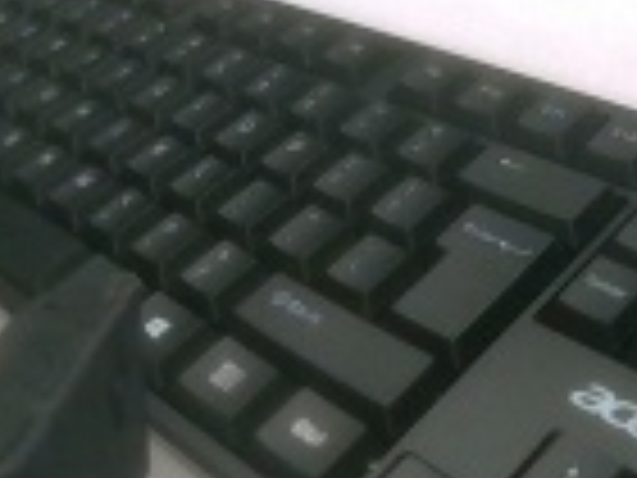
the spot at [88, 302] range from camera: 9.1 centimeters
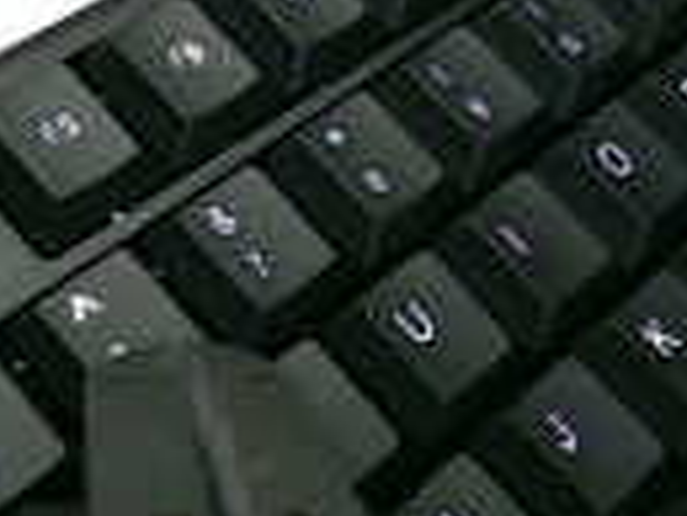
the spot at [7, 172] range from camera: 12.0 centimeters
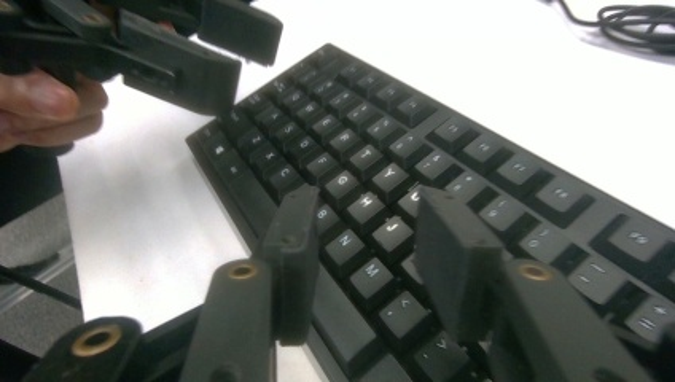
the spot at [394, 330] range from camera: 12.4 centimeters
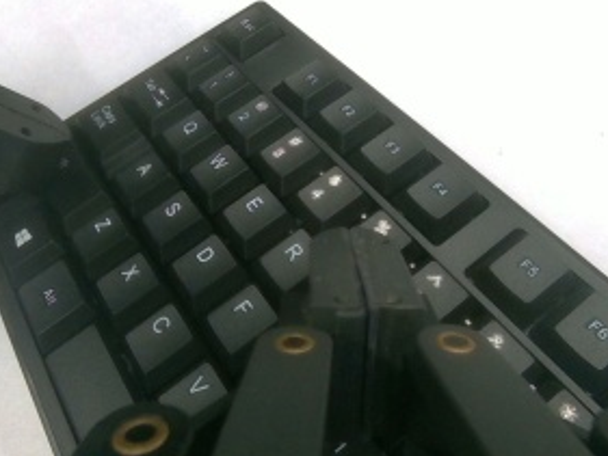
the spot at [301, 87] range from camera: 14.8 centimeters
